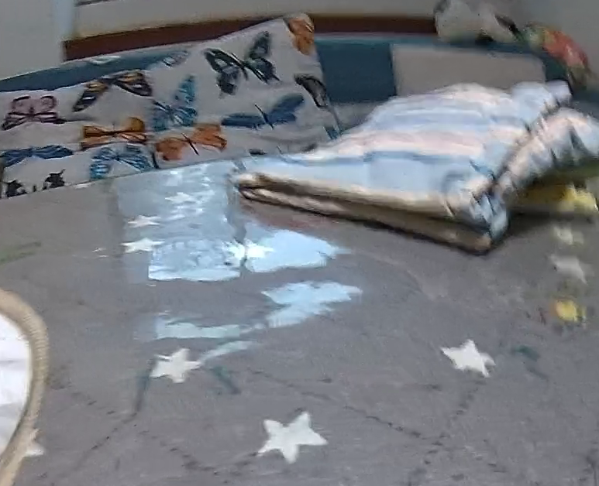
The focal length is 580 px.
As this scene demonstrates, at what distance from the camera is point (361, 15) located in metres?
1.861

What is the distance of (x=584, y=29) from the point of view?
6.110 ft

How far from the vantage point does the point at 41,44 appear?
190.9cm

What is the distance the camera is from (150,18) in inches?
85.78

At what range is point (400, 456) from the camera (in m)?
0.161

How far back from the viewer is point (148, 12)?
7.109ft

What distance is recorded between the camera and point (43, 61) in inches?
76.29
